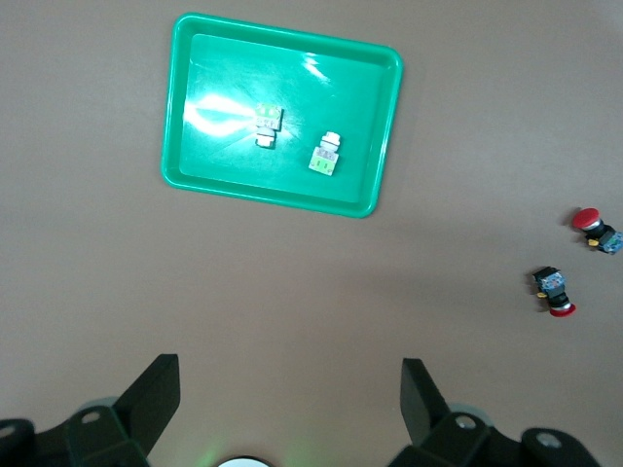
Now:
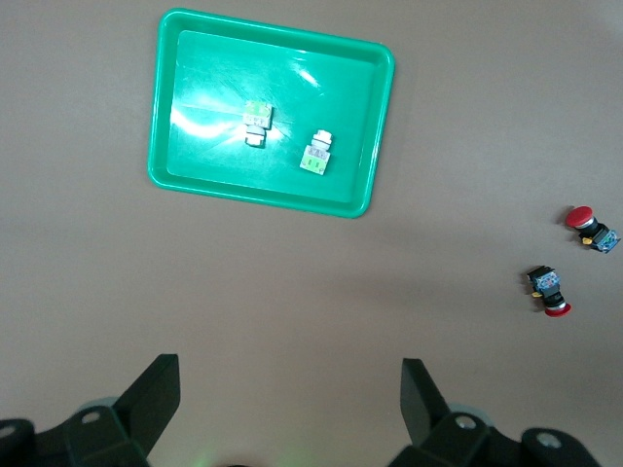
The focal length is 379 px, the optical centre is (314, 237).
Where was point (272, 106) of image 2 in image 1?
[282, 108]
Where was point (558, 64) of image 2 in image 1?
[566, 66]
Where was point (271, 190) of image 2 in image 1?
[280, 190]
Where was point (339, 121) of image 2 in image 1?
[347, 122]
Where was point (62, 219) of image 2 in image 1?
[79, 216]
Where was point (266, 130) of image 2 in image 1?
[276, 132]
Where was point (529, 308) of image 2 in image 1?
[533, 308]
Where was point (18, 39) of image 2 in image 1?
[39, 43]
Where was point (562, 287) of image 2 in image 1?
[567, 288]
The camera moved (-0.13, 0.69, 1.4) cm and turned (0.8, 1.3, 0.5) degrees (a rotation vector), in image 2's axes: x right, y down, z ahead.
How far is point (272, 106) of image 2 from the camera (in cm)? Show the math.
In image 1: (282, 108)
Lens distortion: small
Without the rotation = (282, 108) rotated by (-0.8, -1.3, -0.5) degrees = (272, 114)
Disparity in y = 114 − 106 = 8 px, too small to triangulate
Estimated depth ≈ 56.7 cm
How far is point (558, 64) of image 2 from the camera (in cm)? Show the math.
In image 1: (566, 66)
Lens distortion: small
Without the rotation = (566, 66) rotated by (-0.8, -1.3, -0.5) degrees = (551, 73)
Disparity in y = 73 − 64 = 9 px, too small to triangulate
Estimated depth ≈ 56.4 cm
